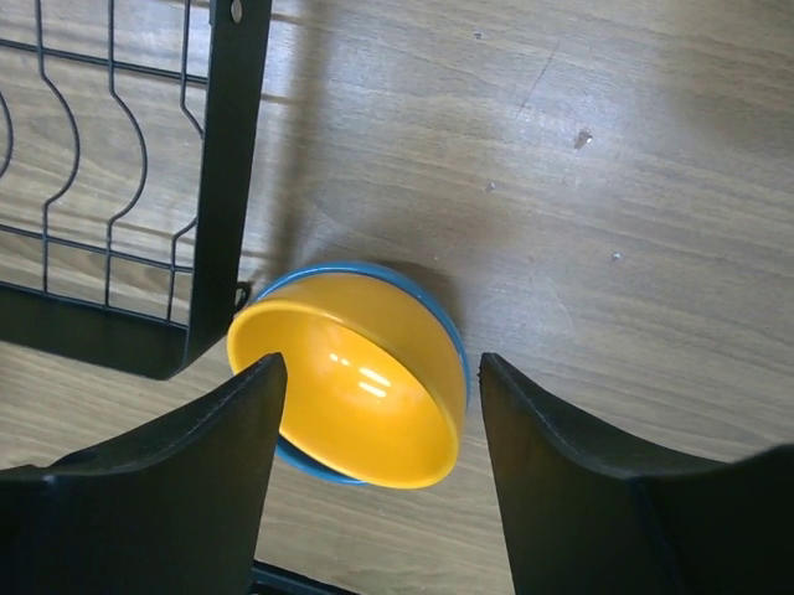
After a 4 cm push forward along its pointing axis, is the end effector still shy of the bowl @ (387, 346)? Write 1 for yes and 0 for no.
0
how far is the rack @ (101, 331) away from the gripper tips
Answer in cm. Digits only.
18.4
